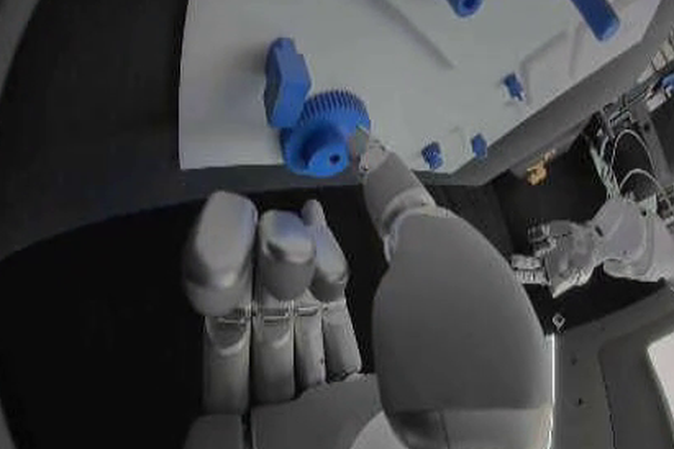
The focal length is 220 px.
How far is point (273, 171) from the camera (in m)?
0.170
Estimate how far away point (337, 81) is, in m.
0.107
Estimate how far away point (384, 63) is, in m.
0.108
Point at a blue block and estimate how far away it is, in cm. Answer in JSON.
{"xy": [284, 81], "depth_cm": 6.7}
